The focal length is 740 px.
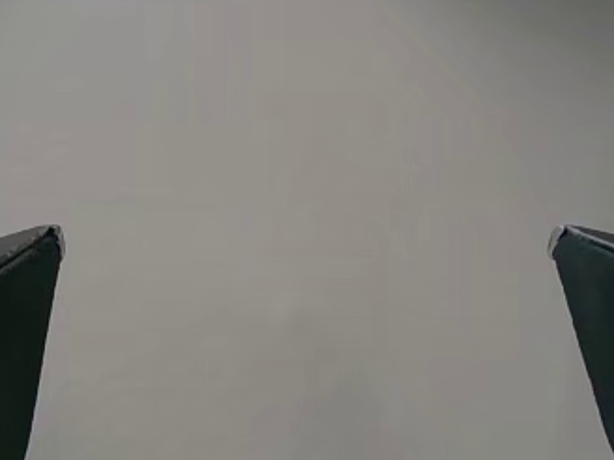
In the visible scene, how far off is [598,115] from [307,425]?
15.5 cm

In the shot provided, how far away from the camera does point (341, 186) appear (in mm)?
201

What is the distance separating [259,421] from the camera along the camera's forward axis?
15.0 cm

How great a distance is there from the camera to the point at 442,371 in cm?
16.9

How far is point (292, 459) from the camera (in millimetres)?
147

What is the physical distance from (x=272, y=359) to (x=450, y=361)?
0.041 metres

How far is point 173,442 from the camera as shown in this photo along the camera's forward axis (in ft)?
0.463

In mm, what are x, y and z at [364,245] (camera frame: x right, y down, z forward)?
(14, 4, 188)

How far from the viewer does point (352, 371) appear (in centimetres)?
16.3

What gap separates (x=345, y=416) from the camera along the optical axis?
156 mm

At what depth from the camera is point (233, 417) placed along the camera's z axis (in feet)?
0.487

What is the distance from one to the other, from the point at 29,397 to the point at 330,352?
8.7cm

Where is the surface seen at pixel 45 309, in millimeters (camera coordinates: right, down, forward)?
(-34, 11, 95)

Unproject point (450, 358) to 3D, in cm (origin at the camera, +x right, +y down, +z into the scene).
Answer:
(3.2, 2.9, 17.2)

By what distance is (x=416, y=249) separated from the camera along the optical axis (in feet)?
0.628
